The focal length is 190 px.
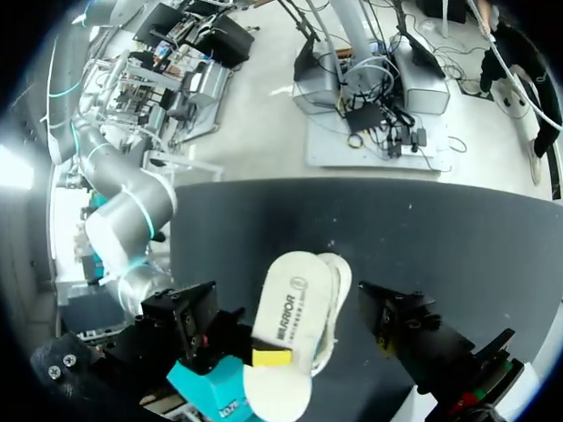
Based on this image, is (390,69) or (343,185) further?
(390,69)

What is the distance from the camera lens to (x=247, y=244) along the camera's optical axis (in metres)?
0.401

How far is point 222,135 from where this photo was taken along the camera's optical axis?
159.7 cm

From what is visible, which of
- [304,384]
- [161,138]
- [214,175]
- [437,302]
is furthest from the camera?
[161,138]

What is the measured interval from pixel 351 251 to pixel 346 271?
0.111 ft

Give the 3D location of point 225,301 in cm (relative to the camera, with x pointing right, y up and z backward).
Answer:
(-14.3, -22.8, -43.5)

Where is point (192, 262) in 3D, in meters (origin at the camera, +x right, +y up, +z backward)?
(-0.264, -0.150, -0.514)

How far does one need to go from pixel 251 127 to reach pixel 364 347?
4.997 ft

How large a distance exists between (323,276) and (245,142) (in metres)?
1.450

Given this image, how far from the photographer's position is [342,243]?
29.6 centimetres

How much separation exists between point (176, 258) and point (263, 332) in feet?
1.749

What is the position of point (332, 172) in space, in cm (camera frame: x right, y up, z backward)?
(28.5, 22.0, -104.9)

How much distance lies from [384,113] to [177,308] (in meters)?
1.094

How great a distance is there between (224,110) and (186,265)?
160.0cm

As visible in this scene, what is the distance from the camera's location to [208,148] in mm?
1697

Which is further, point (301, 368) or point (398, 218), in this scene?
point (398, 218)

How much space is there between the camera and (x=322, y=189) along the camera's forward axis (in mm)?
319

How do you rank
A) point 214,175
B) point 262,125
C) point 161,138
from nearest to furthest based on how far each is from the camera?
1. point 262,125
2. point 214,175
3. point 161,138

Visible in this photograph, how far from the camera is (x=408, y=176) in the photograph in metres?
0.802

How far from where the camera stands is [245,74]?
153.6cm

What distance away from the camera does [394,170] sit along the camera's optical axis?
0.845 metres

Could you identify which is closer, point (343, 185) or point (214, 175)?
point (343, 185)

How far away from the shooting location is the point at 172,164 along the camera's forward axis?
1165 mm
